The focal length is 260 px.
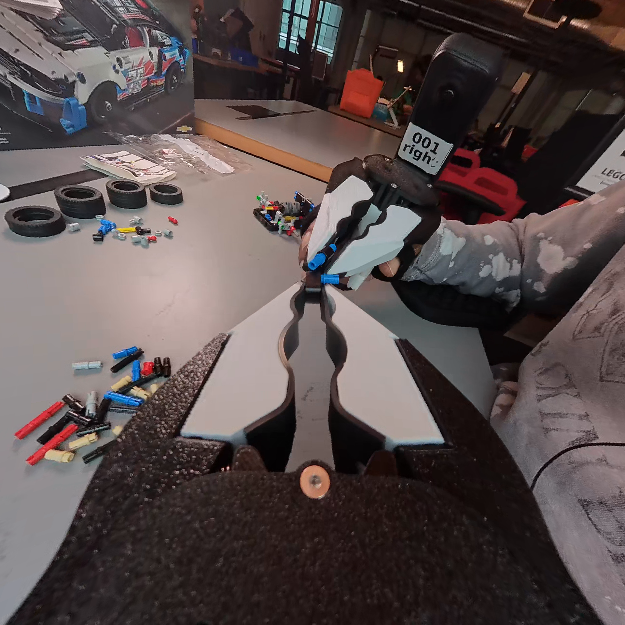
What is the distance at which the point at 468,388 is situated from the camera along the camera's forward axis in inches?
10.71

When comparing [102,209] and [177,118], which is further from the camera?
[177,118]

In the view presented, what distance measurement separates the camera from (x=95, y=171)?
39.6 centimetres

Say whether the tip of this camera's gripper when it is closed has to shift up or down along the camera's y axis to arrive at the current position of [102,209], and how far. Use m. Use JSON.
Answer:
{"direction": "up", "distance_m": 0.111}

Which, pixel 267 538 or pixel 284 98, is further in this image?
pixel 284 98

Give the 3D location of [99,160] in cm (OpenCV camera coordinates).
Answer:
(-32.4, -23.1, 39.8)

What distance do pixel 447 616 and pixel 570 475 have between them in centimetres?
20.6

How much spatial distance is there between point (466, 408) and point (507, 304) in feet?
1.238

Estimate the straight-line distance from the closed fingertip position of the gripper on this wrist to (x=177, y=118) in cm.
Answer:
63.9

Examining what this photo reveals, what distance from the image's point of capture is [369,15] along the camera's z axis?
14.578 feet

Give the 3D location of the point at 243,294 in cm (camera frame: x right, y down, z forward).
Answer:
(-7.5, -2.0, 28.7)

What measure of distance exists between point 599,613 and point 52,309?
39.6 cm

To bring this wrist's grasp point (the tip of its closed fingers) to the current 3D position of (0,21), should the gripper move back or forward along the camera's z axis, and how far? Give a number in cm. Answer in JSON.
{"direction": "forward", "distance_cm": 16.3}

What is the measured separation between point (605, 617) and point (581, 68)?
268.83 inches

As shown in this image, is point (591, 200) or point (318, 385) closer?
point (318, 385)

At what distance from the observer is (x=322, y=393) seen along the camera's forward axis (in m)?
0.224

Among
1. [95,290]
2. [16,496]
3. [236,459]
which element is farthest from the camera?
[95,290]

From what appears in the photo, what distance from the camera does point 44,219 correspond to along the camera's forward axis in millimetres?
286

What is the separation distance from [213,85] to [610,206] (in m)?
3.544

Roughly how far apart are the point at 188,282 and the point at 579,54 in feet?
22.319

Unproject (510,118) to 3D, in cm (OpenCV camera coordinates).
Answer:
(347.5, -340.1, 460.8)

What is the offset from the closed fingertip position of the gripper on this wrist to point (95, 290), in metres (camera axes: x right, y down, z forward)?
(-0.198, -0.005, 0.087)

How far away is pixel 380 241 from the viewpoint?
166 mm

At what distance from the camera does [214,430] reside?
0.065 meters

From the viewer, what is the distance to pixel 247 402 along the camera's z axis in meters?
0.072

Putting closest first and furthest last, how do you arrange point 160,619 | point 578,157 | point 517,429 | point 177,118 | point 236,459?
point 160,619
point 236,459
point 517,429
point 177,118
point 578,157

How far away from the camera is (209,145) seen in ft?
1.865
